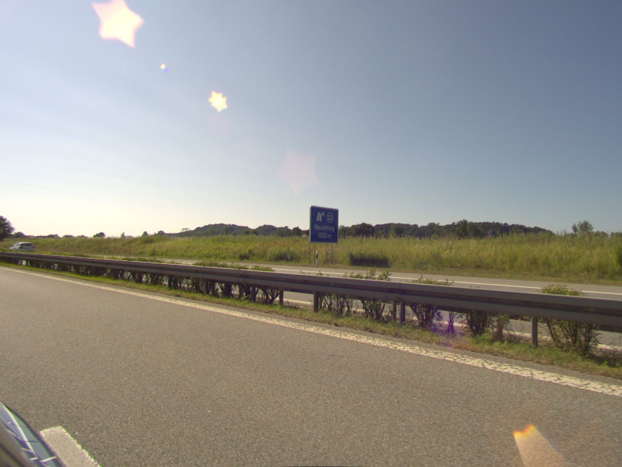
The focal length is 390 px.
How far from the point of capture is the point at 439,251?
26242mm

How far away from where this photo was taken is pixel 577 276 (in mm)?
18060

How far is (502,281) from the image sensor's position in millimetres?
16784

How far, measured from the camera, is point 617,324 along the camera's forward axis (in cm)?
421

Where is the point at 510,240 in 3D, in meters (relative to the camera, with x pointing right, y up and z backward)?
(13.56, -0.44, -25.83)

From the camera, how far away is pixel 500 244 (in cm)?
2331

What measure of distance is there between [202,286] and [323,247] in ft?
71.0

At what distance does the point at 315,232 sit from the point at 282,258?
5700mm

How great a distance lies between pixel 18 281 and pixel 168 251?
31.3 m

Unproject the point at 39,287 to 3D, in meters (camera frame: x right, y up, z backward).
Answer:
(-8.86, -1.72, -13.04)

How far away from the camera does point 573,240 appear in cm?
2258

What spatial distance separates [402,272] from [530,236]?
11.0 metres

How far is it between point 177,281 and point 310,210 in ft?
52.0

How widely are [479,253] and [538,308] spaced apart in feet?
68.6

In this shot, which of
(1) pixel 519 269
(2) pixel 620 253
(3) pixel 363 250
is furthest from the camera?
(3) pixel 363 250

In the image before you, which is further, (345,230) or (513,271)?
(345,230)

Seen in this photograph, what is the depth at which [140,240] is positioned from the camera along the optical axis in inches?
2153

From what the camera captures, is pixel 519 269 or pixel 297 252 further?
pixel 297 252

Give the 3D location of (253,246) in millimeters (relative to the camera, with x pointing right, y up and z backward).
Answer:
(-5845, -1294, -39866)

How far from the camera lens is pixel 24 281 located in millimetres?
15215

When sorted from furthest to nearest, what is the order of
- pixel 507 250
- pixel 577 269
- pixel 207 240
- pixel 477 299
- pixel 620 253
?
pixel 207 240, pixel 507 250, pixel 577 269, pixel 620 253, pixel 477 299

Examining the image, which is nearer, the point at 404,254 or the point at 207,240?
the point at 404,254

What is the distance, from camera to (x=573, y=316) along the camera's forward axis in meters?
4.49
